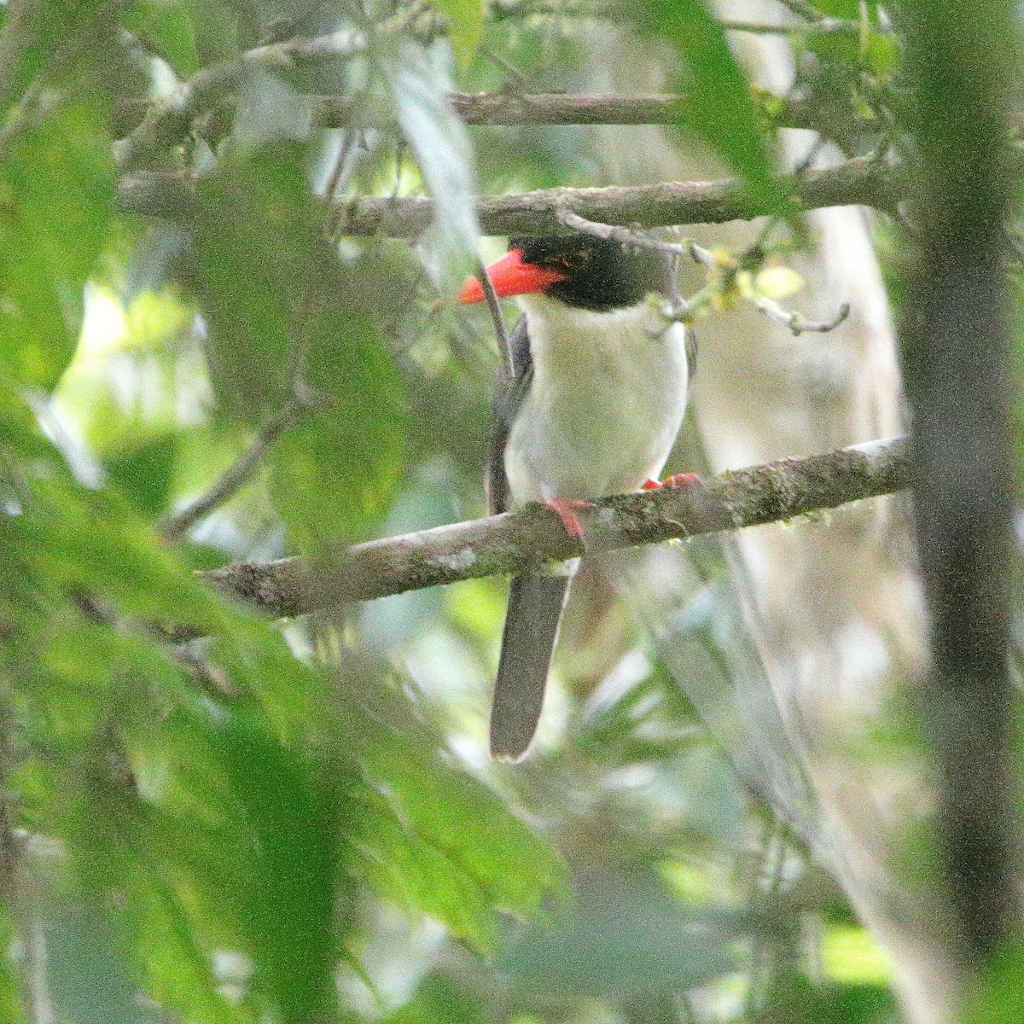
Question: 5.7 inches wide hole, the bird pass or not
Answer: yes

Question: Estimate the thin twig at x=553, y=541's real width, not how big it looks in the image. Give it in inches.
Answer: I'd estimate 0.8 inches.

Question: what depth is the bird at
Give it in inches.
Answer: Around 36.7 inches.

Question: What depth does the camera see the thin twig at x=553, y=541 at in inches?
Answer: I'd say 31.1 inches.

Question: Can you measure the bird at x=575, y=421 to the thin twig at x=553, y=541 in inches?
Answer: Just about 5.9 inches.

